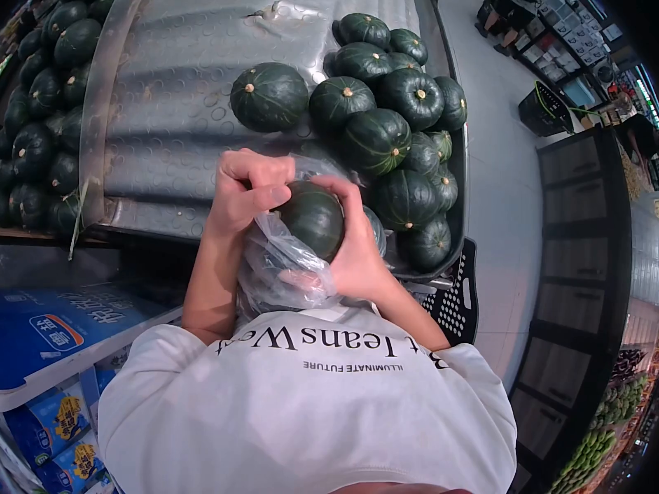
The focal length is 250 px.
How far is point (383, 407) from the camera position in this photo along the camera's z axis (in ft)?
0.58

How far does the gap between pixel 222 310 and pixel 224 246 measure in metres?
0.10

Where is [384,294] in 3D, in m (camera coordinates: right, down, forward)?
(0.059, 0.050, 0.263)

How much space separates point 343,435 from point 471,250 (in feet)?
3.26

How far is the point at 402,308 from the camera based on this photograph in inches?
10.95

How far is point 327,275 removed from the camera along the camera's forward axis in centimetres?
21.7

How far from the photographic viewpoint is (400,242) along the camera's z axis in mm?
419

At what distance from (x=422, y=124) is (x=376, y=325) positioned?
27.3 centimetres

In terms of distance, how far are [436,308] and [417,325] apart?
34.65 inches

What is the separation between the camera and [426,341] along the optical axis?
0.30 meters

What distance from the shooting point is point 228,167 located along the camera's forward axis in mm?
195

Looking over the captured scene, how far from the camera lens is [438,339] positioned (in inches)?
12.64

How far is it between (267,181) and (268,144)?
0.20 metres

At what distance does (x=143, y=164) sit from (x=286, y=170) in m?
0.33

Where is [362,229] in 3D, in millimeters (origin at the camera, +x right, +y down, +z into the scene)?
(31, -16, 233)

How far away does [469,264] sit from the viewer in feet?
3.11

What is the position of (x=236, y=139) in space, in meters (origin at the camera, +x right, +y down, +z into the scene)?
(-0.138, -0.167, 0.344)

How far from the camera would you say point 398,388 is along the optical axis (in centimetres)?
19.4
